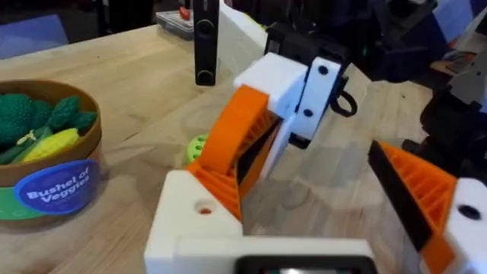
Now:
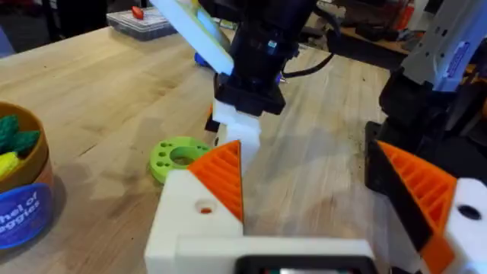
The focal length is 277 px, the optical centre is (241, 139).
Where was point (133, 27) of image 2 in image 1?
[180, 27]
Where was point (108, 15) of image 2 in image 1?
[157, 14]
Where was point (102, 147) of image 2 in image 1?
[144, 135]
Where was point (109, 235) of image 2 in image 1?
[145, 216]
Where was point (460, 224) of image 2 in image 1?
on the gripper
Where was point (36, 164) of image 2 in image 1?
[91, 142]
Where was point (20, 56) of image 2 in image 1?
[78, 45]
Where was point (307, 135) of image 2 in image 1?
[340, 146]
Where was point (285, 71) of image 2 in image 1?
hidden
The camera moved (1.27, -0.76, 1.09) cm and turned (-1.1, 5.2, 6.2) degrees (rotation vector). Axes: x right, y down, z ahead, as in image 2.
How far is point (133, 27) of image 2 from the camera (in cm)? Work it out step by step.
In image 1: (180, 27)
Lens distortion: small
Corrected for the turn = (180, 27) rotated by (1.1, -5.2, -6.2) degrees = (140, 27)
Parallax in x = 140 - 133 = 7 px, too small to triangulate
Estimated depth: about 70.3 cm
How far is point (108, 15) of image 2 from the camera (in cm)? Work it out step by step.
In image 1: (157, 14)
Lens distortion: small
Corrected for the turn = (157, 14) rotated by (1.1, -5.2, -6.2) degrees = (114, 15)
Parallax in x = 114 - 108 = 6 px, too small to triangulate
Estimated depth: about 73.2 cm
